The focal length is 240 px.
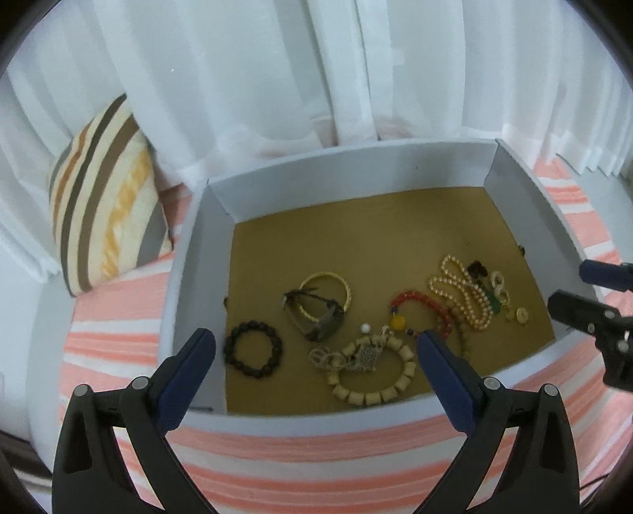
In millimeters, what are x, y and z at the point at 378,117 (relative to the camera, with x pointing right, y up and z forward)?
(107, 242, 349)

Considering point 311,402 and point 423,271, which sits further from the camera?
point 423,271

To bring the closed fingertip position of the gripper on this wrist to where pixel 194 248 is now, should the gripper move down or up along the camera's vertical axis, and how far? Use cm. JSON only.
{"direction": "up", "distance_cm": 5.1}

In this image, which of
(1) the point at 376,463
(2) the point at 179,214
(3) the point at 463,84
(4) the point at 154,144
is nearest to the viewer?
(1) the point at 376,463

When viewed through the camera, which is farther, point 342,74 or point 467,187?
point 467,187

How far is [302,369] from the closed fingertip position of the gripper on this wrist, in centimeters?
14.9

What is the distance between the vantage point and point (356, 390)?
22.9 cm

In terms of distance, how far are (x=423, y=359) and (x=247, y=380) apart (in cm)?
22.3

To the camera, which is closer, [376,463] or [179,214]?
[376,463]

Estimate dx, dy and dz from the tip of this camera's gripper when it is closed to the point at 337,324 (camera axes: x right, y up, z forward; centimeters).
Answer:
(2.6, -3.5, 13.4)

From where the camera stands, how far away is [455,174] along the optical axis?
1.089 ft

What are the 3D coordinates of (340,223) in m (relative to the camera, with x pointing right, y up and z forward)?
(0.037, 0.055, 0.350)

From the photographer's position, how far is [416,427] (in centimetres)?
19.7

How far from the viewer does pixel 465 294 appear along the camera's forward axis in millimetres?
258

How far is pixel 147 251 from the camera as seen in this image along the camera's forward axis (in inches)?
14.42

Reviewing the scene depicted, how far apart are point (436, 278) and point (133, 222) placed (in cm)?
48.4

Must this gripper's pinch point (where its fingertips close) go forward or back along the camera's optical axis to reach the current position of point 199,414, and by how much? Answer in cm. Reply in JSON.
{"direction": "forward", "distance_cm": 2.2}

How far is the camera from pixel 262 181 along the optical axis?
1.058 ft

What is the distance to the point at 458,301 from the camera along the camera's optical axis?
25.9 centimetres

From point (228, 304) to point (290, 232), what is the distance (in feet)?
0.447

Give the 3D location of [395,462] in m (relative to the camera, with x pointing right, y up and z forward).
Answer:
(0.084, -0.209, 0.179)

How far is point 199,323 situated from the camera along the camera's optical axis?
243 millimetres

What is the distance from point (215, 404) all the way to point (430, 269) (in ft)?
1.005

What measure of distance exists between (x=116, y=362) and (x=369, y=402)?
401 mm

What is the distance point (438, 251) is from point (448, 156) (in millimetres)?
147

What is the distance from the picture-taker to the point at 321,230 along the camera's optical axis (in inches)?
13.77

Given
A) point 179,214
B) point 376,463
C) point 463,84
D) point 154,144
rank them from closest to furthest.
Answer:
point 376,463 → point 463,84 → point 154,144 → point 179,214
